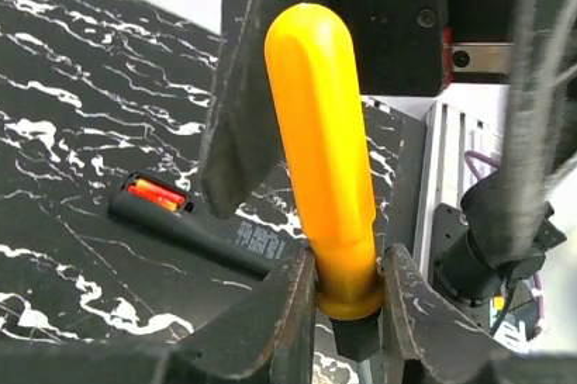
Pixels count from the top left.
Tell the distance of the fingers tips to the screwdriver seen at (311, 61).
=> Approximately 0.062 m.
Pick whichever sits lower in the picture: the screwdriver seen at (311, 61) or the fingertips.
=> The fingertips.
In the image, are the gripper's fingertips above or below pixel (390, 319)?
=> Above.
